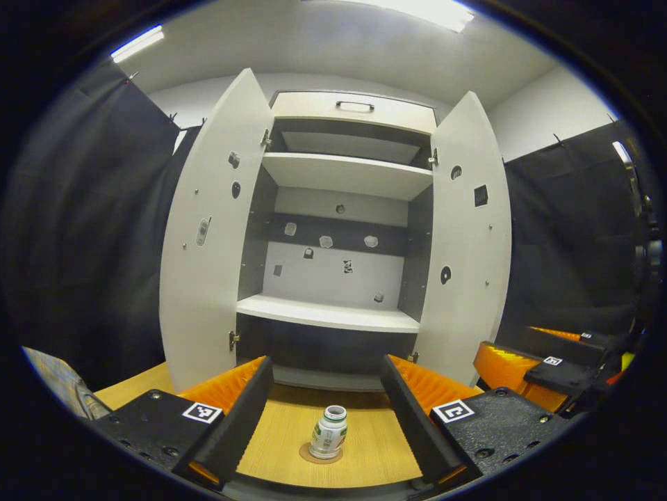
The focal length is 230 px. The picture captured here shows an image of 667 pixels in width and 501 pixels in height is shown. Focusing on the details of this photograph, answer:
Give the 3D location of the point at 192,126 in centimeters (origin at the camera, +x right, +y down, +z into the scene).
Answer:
(-90.9, -92.3, 100.1)

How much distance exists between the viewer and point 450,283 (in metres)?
0.383

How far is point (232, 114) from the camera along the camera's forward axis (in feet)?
1.034

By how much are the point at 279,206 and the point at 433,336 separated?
2.223 feet

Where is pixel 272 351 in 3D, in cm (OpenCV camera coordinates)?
(-19.0, 35.8, 61.3)

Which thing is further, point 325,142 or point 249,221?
point 325,142

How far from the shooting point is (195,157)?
26.0 cm

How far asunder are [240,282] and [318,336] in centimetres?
35.0

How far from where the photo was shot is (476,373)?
0.758 feet

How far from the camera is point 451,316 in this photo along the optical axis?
1.154ft

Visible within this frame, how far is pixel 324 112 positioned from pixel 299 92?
0.147m

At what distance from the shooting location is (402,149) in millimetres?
669

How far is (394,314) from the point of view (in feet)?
2.059

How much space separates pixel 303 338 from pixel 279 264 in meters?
0.310

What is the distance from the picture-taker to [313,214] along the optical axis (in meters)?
0.778

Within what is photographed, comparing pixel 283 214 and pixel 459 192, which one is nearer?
pixel 459 192

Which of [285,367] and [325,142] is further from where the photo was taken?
[325,142]
